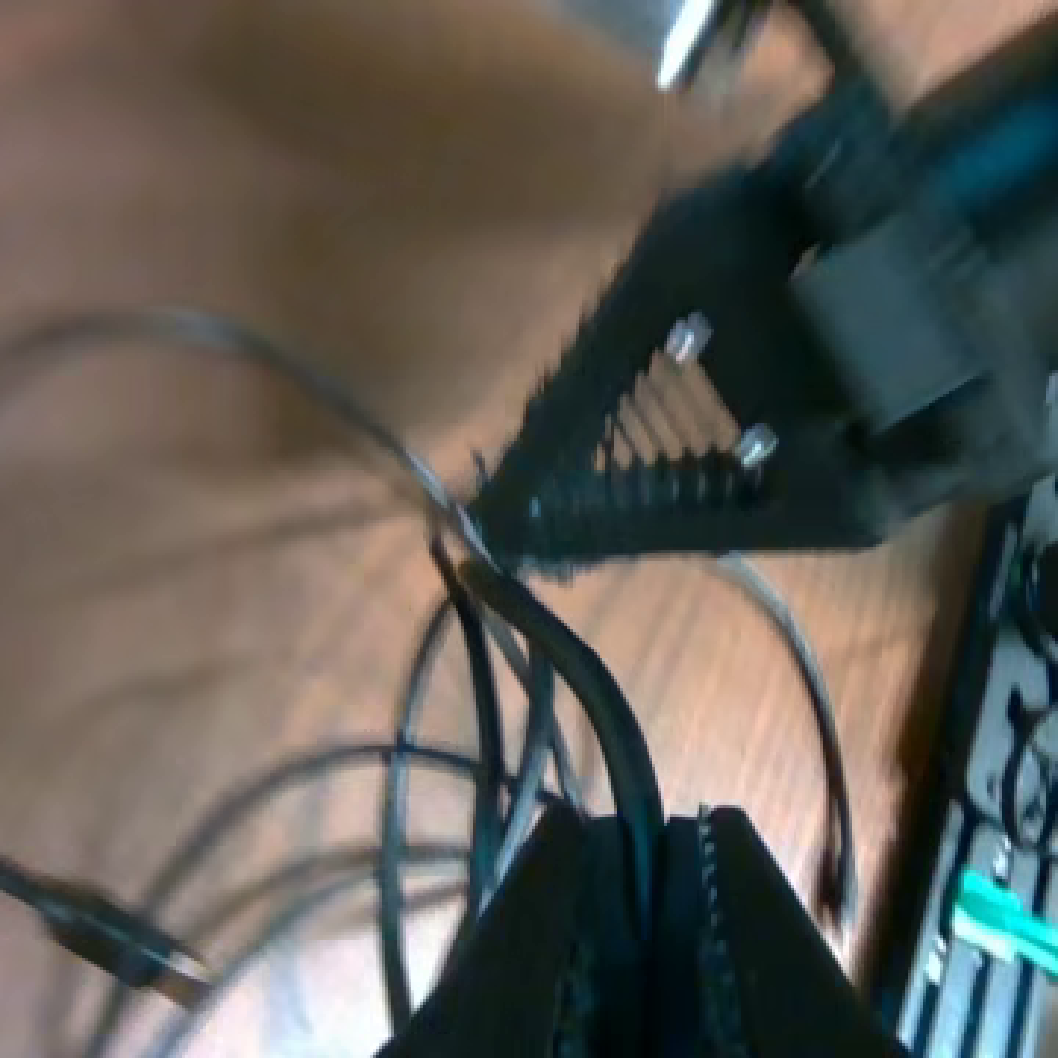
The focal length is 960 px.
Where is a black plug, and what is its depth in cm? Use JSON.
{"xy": [101, 930], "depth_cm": 23.9}
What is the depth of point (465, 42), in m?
0.383
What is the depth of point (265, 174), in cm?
32.4
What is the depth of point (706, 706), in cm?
34.1
